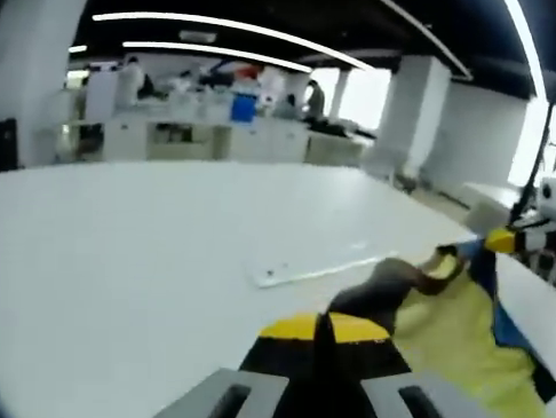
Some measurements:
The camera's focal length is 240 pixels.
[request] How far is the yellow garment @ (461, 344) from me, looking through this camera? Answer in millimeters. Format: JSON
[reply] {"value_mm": 208}
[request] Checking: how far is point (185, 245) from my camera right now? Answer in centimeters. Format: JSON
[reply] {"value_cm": 37.7}
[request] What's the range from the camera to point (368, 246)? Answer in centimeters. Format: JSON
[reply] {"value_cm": 45.9}
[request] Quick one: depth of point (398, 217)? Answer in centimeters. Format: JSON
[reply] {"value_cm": 64.1}
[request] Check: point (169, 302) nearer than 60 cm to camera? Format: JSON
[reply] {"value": true}
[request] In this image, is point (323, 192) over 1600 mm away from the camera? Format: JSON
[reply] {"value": false}
